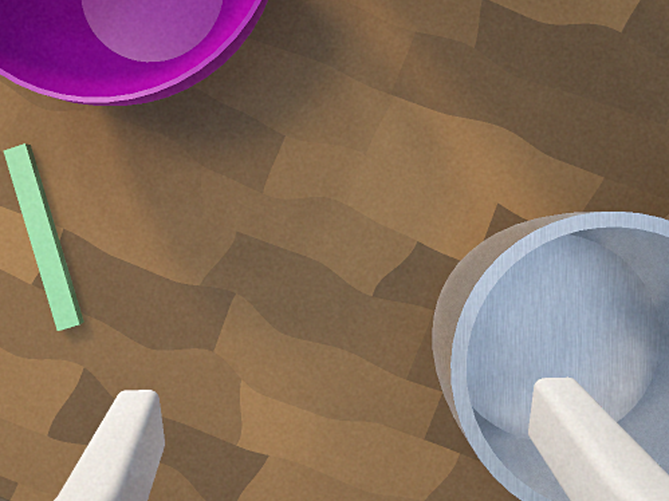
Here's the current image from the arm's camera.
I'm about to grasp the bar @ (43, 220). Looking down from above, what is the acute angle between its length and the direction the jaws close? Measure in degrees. about 75°
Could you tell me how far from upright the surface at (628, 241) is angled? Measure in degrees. about 6°
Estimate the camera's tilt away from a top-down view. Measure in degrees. about 5°
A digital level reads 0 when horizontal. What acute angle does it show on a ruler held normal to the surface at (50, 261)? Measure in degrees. about 90°
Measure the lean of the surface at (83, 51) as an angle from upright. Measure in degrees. about 40°
